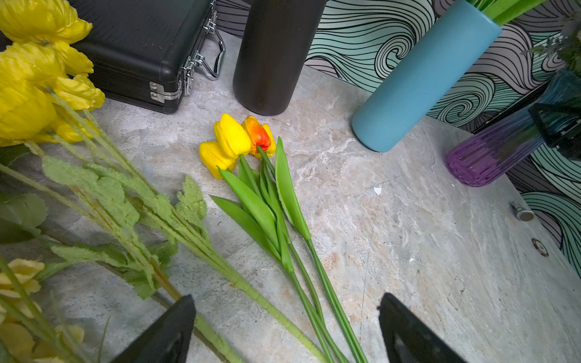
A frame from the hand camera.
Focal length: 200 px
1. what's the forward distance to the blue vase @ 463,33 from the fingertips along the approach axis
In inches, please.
10.1 in
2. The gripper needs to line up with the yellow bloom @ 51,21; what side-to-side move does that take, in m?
Left: 0.195 m
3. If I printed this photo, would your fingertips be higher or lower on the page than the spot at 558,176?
Lower
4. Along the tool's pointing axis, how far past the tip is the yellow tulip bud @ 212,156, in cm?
16.1 cm
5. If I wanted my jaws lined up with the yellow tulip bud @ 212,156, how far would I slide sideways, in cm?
Left: 8.5 cm
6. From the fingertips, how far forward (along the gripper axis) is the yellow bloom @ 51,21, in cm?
14.6 cm
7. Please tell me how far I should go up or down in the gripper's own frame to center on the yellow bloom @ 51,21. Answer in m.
Up: 0.125 m
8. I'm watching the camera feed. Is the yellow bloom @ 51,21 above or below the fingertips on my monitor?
Above
